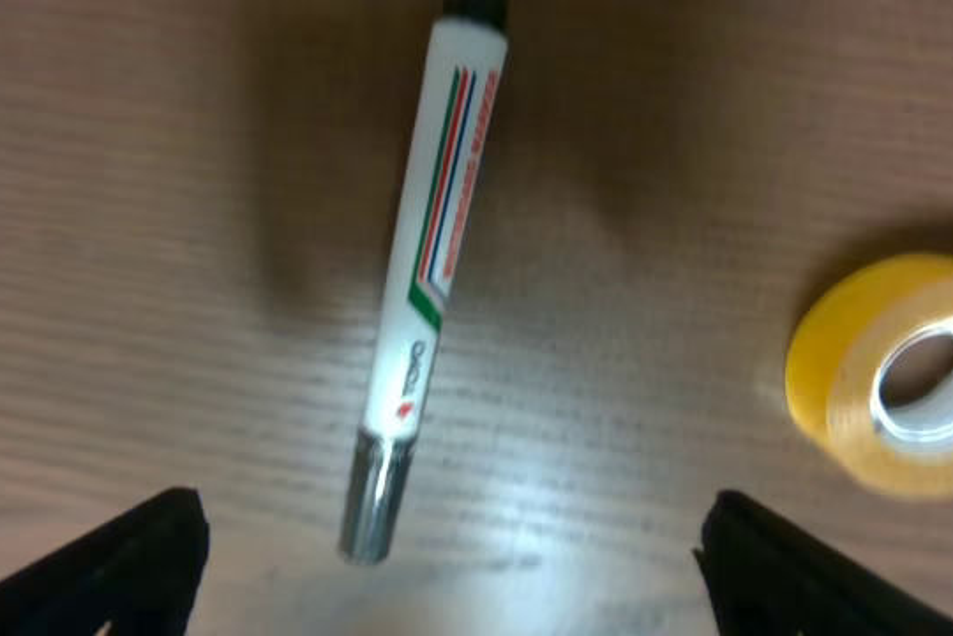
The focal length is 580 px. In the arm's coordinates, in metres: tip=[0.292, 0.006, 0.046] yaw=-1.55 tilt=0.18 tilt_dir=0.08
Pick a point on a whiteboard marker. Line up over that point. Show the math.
Whiteboard marker: pixel (468, 37)
Spot straight below the gripper: (445, 389)
Offset right in the image ≈ 0.004 m
Offset up in the image ≈ 0.082 m
Image right, in the arm's axes = (cos(yaw), sin(yaw)) = (cos(-1.55), sin(-1.55)) = (0.021, -1.000)
Image up, in the arm's axes = (-sin(yaw), cos(yaw)) = (1.000, 0.021)
Move = offset right · image right + offset up · image up = 0.004 · (0.021, -1.000) + 0.082 · (1.000, 0.021) = (0.082, -0.002) m
Goal = tip + move = (0.292, 0.006) + (0.082, -0.002) = (0.374, 0.004) m
Distance to move = √(0.082² + (-0.002)²) = 0.082 m
Lined up to begin with (within 0.02 m)? 0.082 ≥ 0.02, so no
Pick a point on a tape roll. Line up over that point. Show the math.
Tape roll: pixel (923, 449)
Spot straight below the gripper: (445, 389)
Offset right in the image ≈ 0.113 m
Offset up in the image ≈ -0.005 m
Image right, in the arm's axes = (cos(yaw), sin(yaw)) = (cos(-1.55), sin(-1.55)) = (0.021, -1.000)
Image up, in the arm's axes = (-sin(yaw), cos(yaw)) = (1.000, 0.021)
Move = offset right · image right + offset up · image up = 0.113 · (0.021, -1.000) + (-0.005) · (1.000, 0.021) = (-0.003, -0.113) m
Goal = tip + move = (0.292, 0.006) + (-0.003, -0.113) = (0.289, -0.107) m
Distance to move = √((-0.003)² + (-0.113)²) = 0.113 m
Lined up to begin with (within 0.02 m)? 0.113 ≥ 0.02, so no
